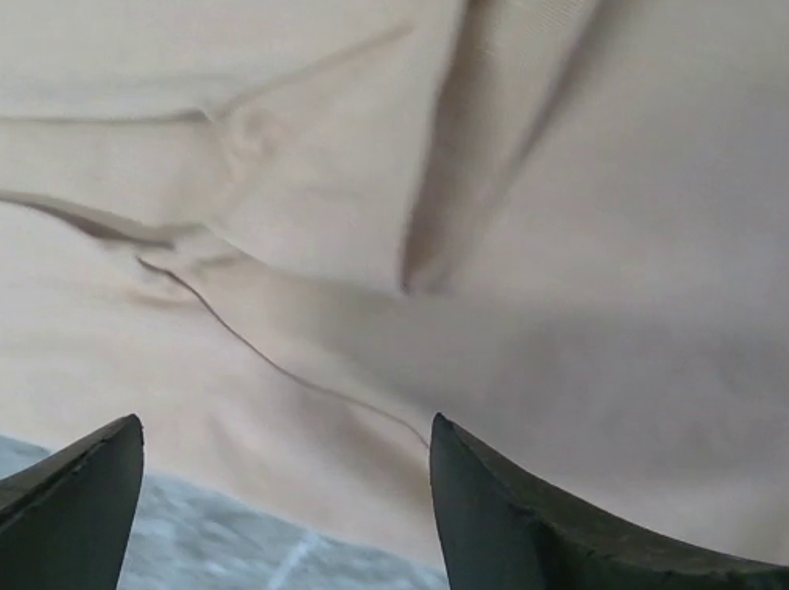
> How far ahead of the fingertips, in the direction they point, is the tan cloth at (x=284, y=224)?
7 cm
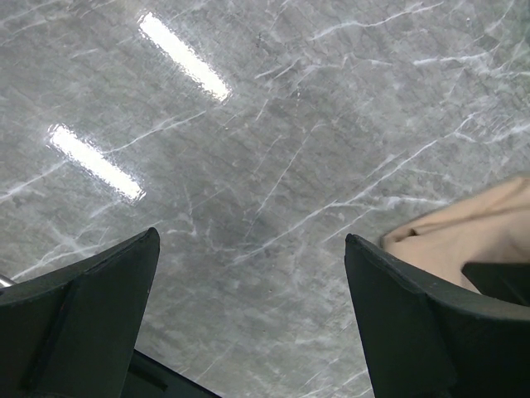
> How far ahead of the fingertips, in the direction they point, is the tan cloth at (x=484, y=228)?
12 cm
